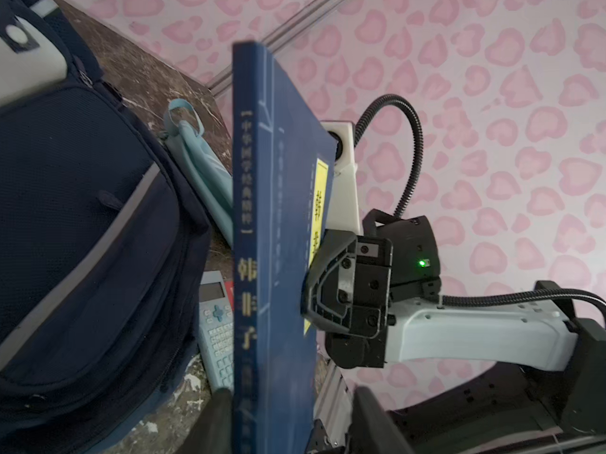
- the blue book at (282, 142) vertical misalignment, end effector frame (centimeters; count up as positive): 7
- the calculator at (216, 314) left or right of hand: left
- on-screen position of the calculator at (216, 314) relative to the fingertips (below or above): above
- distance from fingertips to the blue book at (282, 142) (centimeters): 7
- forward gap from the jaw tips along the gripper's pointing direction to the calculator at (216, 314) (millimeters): 275
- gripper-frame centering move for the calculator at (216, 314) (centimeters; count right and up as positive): (-10, -21)
